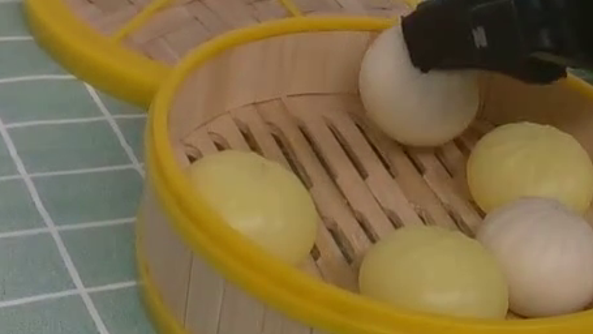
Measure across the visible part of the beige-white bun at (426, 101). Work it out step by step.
True size: about 5.5 cm
Edges: (363, 62), (468, 127)
Apparent size = sqrt((468 - 363)^2 + (127 - 62)^2) = 123 px
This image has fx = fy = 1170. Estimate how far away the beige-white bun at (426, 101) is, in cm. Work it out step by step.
Depth = focal length * true size / apparent size = 1170 * 5.5 / 123 = 52.3 cm
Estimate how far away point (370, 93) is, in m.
0.52
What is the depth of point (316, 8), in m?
0.61
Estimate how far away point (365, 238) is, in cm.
47.2
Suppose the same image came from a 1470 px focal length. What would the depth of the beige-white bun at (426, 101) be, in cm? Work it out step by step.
Depth = focal length * true size / apparent size = 1470 * 5.5 / 123 = 65.7 cm
